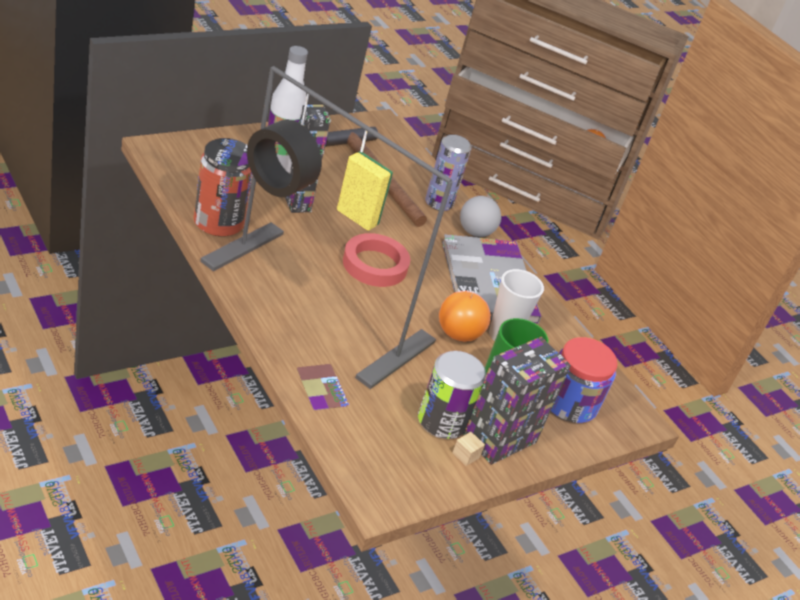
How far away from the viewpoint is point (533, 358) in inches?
59.97

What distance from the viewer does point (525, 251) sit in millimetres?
3286

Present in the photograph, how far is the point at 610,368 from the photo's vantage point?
1637 millimetres

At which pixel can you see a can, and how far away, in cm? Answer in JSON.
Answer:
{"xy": [451, 394], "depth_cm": 153.8}

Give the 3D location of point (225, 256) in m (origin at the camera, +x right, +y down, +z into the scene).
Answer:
(-0.276, -0.069, 1.777)

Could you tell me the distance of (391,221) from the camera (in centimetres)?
196.7

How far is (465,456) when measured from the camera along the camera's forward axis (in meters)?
1.562

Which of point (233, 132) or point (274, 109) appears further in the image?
point (233, 132)

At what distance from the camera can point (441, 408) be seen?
155.9 cm

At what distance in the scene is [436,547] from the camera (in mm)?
2396

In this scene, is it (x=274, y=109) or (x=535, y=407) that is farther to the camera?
(x=274, y=109)

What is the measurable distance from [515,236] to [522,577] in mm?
1228

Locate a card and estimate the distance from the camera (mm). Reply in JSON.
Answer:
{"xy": [322, 387], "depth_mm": 1621}

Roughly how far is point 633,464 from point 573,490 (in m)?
0.200

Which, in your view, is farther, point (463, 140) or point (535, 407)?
point (463, 140)

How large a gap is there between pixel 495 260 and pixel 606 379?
368 mm

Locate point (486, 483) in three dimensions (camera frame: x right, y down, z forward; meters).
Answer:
(0.120, 0.254, 1.552)

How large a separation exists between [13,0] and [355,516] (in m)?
1.794

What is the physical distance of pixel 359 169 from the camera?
5.080 feet
